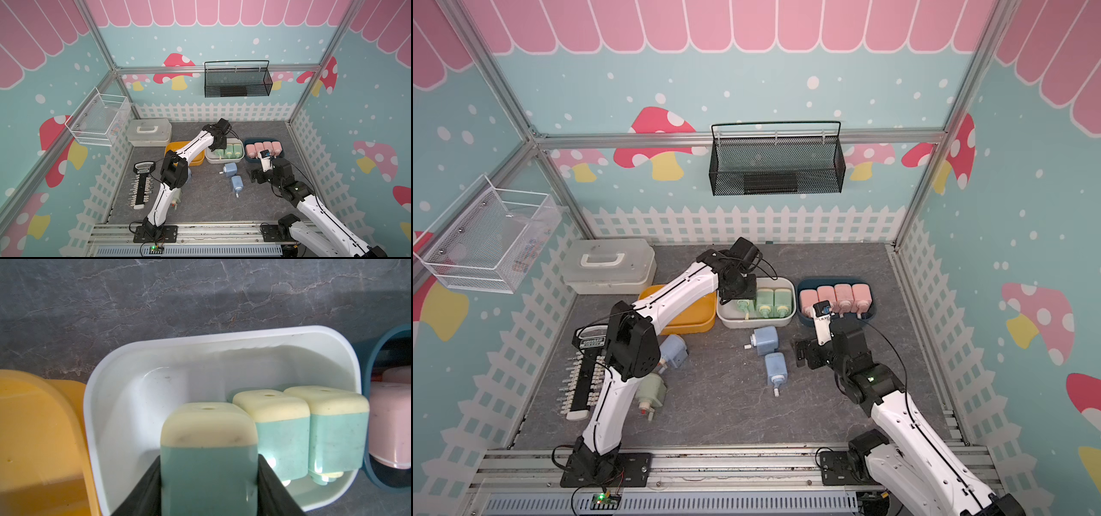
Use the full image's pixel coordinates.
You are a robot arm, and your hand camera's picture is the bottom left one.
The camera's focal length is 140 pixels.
the spot at (99,396) distance from lens (inches):
4.5
distance from camera to the green pencil sharpener at (206,427) (inches):
3.0
far object the spot at (265,288) vs the spot at (358,429):
spot at (265,288)
measured depth of the spot at (365,273) (inches):
8.0
the spot at (72,477) camera depth (inches):
6.6
